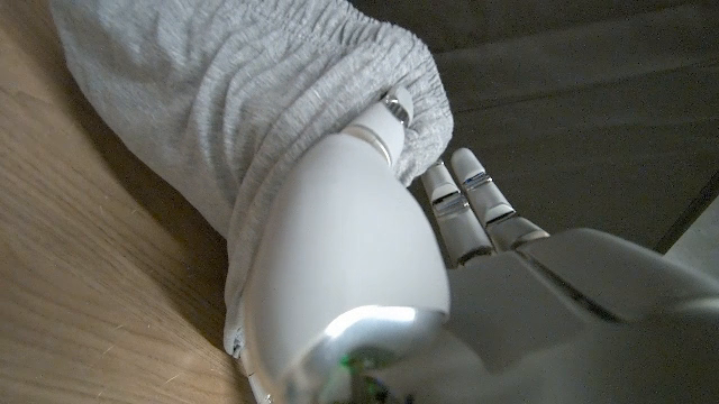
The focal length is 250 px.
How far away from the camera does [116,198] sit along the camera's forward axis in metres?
0.203

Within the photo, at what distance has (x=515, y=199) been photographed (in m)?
0.594

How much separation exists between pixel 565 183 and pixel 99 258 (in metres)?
0.751

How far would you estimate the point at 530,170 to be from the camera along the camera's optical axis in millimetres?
538

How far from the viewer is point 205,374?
26.8 cm

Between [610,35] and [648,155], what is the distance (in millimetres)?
262

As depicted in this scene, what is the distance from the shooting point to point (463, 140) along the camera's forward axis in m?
0.509

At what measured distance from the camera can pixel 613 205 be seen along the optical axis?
1.893 ft

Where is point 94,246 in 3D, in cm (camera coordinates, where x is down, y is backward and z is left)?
(2.3, -18.9, 20.1)

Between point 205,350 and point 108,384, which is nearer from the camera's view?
point 108,384

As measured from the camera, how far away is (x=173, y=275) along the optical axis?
0.800 feet

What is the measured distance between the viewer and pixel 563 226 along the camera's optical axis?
635 millimetres

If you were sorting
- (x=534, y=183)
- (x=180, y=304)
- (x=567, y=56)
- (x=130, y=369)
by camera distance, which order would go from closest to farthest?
(x=130, y=369)
(x=180, y=304)
(x=567, y=56)
(x=534, y=183)

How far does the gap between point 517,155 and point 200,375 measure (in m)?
0.618

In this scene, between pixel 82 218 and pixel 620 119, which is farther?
pixel 620 119

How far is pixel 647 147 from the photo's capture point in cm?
47.6

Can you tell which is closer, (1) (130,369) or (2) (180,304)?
(1) (130,369)

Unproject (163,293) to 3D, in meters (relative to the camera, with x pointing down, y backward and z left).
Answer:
(0.069, -0.234, 0.185)

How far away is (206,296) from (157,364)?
66mm

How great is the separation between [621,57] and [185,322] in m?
0.681

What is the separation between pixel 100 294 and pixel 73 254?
3.3cm

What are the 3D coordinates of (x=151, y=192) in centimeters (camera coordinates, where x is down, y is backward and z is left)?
(-1.8, -22.9, 19.2)

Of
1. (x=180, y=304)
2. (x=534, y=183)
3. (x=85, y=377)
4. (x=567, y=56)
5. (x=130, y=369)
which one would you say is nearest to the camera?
(x=85, y=377)
